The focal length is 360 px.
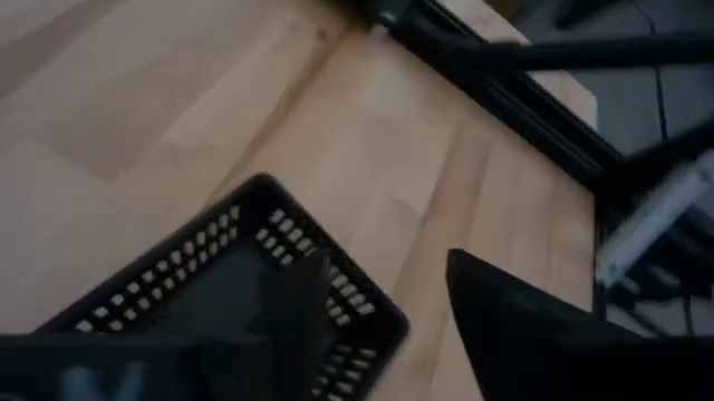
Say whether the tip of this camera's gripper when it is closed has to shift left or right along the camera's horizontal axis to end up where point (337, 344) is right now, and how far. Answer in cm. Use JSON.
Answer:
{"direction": "left", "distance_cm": 2.3}

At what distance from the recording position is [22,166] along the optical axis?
0.184 meters

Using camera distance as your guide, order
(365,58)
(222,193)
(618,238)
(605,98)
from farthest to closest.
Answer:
(605,98) > (618,238) > (365,58) > (222,193)

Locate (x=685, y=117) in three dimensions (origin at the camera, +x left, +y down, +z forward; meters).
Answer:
(-2.731, -0.733, 2.994)

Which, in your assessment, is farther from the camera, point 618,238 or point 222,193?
point 618,238

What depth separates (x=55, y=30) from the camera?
21.7 centimetres

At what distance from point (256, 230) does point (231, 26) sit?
171 mm

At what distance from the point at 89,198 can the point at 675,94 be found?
4.195m

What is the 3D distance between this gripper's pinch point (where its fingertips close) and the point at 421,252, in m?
0.171

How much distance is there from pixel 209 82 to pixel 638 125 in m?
3.186

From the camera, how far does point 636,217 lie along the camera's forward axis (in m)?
0.358

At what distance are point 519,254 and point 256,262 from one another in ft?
0.760

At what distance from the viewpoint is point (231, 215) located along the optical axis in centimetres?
19.2

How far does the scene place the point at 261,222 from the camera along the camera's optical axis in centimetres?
20.5

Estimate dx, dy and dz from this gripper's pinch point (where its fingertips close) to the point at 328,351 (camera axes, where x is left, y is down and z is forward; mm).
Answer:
(28, 65, 96)

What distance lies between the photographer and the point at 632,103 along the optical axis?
267.1cm

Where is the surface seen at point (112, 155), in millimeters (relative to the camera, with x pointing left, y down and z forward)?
(141, -28, 204)

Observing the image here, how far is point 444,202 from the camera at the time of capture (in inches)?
12.05

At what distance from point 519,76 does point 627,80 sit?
317.5 centimetres

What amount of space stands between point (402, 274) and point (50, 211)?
0.209 meters

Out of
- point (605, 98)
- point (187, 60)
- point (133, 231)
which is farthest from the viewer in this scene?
point (605, 98)

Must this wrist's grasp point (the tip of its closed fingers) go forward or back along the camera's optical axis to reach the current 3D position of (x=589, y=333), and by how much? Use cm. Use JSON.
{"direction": "back", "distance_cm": 5.0}

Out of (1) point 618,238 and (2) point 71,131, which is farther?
(1) point 618,238

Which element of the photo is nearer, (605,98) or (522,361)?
(522,361)

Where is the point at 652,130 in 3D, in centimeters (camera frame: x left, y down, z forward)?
(-216.5, -54.8, 264.4)

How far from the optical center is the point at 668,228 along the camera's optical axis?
0.423 m

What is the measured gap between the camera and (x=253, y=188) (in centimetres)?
18.5
